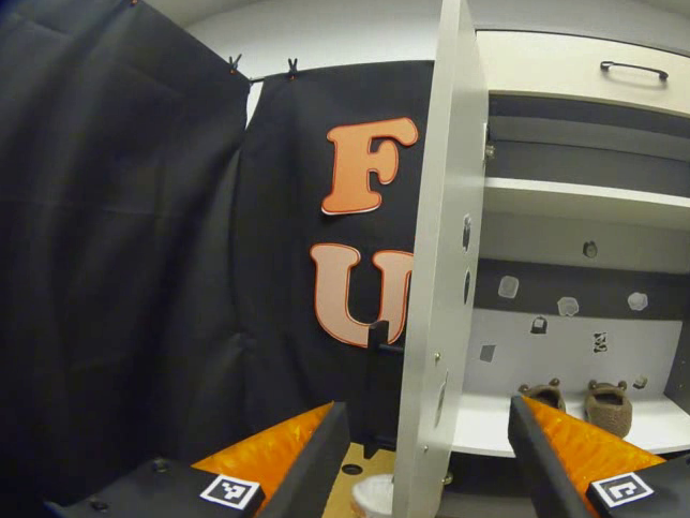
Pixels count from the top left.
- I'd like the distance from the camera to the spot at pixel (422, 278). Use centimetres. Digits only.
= 21.1
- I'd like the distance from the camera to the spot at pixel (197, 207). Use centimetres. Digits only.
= 90.6
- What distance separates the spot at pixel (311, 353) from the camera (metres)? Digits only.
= 0.997
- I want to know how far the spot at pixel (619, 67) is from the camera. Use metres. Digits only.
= 0.315
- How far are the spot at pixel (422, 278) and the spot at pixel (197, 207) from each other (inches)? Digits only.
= 33.8
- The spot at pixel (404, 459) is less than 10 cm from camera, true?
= no
